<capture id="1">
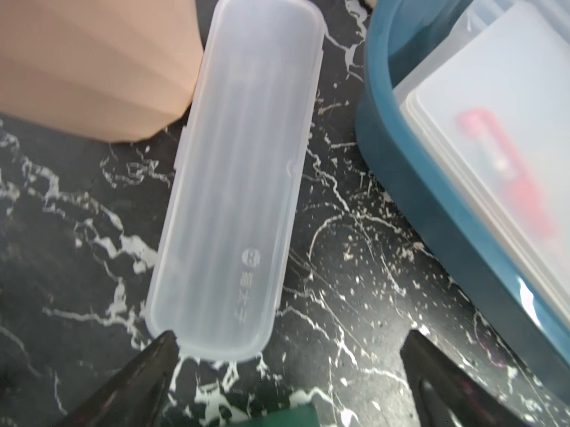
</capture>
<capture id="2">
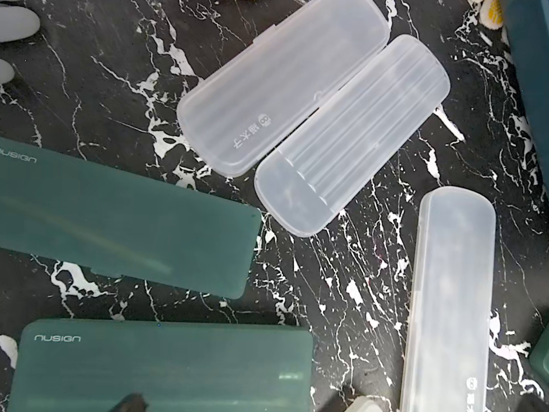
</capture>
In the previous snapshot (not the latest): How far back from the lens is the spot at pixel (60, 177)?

About 16.4 cm.

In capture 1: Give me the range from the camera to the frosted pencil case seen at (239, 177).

About 15.5 cm.

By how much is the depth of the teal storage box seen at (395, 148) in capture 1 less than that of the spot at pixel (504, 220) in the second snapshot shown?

26.6 cm.

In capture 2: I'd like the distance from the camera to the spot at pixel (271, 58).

About 33.1 cm.

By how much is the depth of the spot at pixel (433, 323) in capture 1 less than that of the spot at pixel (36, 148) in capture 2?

14.4 cm.

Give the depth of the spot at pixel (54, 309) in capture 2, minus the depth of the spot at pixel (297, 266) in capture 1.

14.9 cm.

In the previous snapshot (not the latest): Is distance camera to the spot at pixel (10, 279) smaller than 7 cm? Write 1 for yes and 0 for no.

0

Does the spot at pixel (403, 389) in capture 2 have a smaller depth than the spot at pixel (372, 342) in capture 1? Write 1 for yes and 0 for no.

0

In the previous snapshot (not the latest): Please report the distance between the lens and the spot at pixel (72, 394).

About 15.1 cm.

